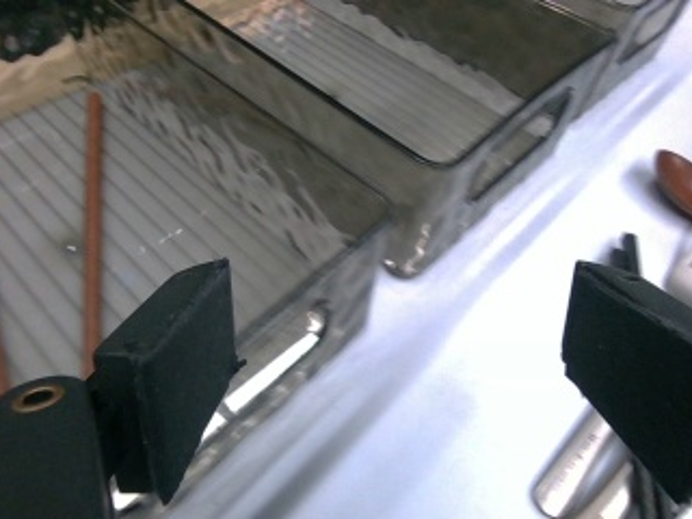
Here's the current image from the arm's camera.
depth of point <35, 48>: 27.6 centimetres
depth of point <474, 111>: 30.7 centimetres
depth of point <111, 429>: 6.5 centimetres
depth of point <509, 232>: 25.3 centimetres
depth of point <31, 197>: 24.3 centimetres
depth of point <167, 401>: 7.0 centimetres
